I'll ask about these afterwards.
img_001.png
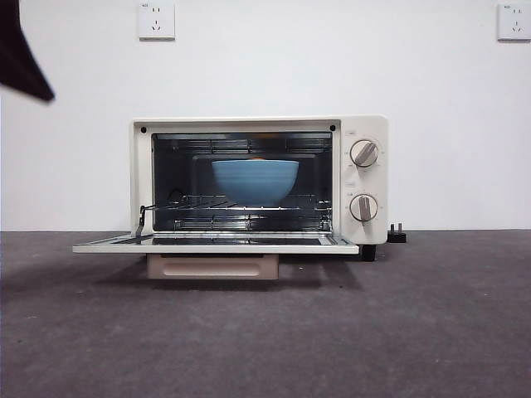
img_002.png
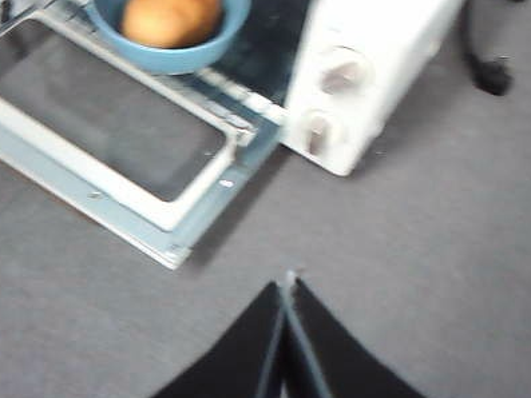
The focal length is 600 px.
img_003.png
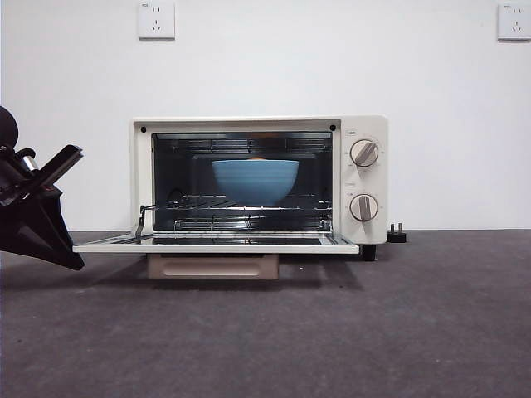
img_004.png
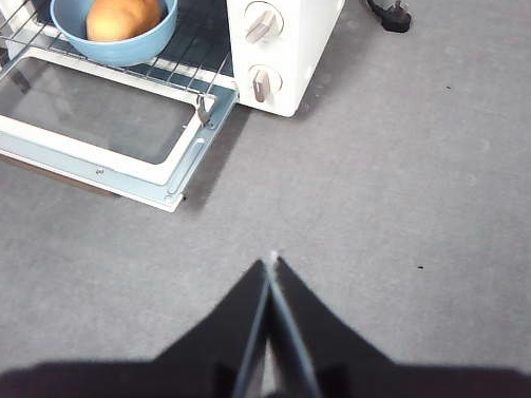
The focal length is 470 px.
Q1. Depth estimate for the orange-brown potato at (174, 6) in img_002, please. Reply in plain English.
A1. The depth of the orange-brown potato at (174, 6) in img_002 is 17.4 in.

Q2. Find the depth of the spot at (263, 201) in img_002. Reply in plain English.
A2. The spot at (263, 201) in img_002 has a depth from the camera of 21.2 in.

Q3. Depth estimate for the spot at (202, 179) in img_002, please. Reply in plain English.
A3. From the lens, the spot at (202, 179) in img_002 is about 19.4 in away.

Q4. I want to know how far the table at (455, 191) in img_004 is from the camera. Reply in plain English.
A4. Seen from the camera, the table at (455, 191) in img_004 lies at a depth of 19.9 in.

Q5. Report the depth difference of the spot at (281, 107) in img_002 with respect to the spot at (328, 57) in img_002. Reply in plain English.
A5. The distance from the camera to the spot at (281, 107) in img_002 minus the distance to the spot at (328, 57) in img_002 comes out to 3.9 in.

